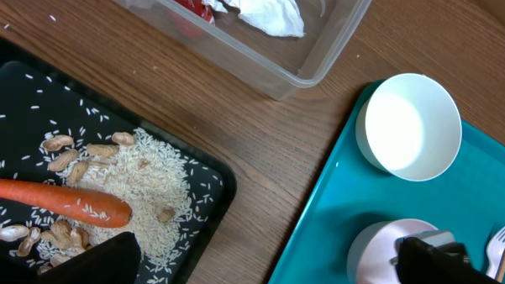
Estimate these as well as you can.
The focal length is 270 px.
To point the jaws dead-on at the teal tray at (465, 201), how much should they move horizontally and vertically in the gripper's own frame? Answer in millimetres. Right: 262 millimetres and down: 147 millimetres.
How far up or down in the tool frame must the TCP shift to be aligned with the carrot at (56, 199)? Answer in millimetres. Down: 78 millimetres.
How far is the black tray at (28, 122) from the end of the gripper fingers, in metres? Roughly 0.30 metres.
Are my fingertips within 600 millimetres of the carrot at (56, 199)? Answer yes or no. Yes.
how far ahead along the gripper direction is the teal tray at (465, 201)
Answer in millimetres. Roughly 225 millimetres.
